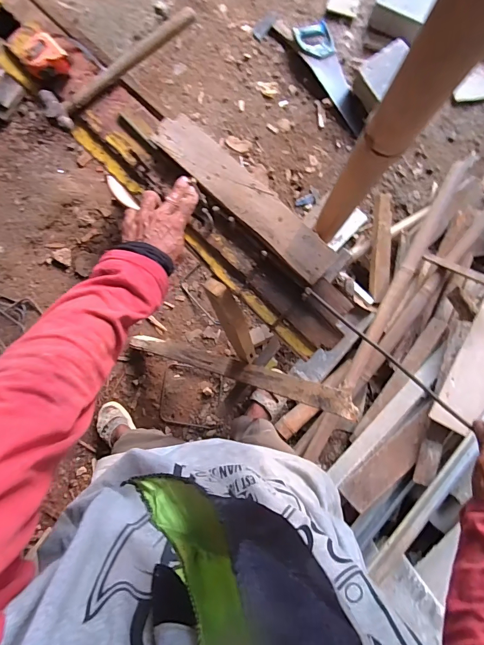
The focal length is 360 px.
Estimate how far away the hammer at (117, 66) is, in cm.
55.7
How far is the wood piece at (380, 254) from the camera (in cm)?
123.6
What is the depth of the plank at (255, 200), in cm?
53.4
